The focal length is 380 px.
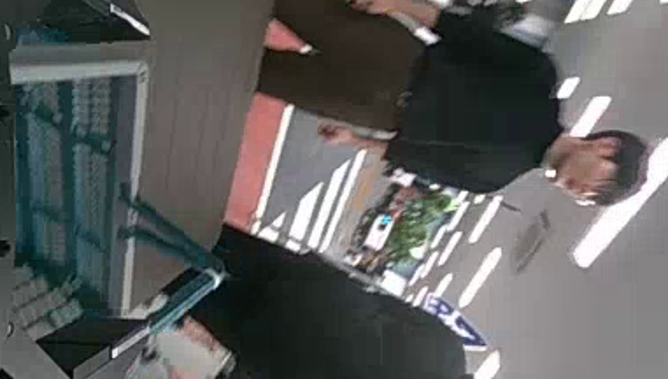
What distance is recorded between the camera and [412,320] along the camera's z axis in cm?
123.3

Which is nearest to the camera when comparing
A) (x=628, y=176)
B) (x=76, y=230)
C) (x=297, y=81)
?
(x=76, y=230)

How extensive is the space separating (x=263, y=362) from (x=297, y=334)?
129 mm

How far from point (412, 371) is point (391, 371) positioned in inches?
2.32

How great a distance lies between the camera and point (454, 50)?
1.111 meters

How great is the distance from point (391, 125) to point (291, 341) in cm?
72.6

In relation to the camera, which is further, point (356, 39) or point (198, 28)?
point (356, 39)

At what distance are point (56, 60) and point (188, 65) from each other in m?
0.349

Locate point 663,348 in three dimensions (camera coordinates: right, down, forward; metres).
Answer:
(1.900, 0.917, 2.187)

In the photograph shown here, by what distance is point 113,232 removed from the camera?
1.225 ft

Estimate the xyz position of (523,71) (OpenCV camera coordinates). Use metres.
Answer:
(0.537, -0.337, 1.070)

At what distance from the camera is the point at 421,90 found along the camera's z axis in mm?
1127

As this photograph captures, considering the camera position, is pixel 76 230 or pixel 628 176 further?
pixel 628 176

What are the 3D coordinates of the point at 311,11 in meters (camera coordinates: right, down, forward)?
(-0.070, -0.551, 1.166)

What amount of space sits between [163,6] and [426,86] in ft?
2.643

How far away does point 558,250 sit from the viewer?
3681mm

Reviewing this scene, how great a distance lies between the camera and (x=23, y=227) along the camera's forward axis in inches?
17.10

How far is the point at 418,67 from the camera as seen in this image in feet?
3.711

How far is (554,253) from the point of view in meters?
3.720

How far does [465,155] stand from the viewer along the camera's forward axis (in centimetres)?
117.2

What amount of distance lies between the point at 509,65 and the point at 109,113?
1.062 m

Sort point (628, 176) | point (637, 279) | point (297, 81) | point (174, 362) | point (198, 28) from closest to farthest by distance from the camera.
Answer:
point (198, 28), point (628, 176), point (297, 81), point (174, 362), point (637, 279)
